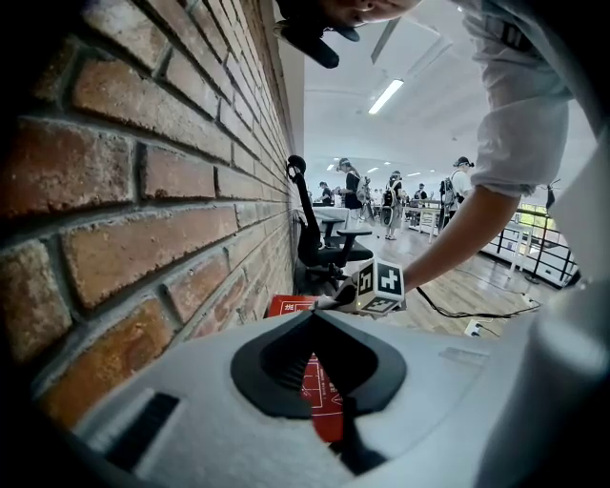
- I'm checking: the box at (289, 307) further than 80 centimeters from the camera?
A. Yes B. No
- B
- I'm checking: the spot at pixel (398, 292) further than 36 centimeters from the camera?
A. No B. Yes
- A
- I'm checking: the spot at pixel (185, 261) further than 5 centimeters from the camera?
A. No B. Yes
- B
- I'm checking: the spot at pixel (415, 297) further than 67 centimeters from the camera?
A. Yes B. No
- A
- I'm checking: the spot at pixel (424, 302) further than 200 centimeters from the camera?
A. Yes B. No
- B
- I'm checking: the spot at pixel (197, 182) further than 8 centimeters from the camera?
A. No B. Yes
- B
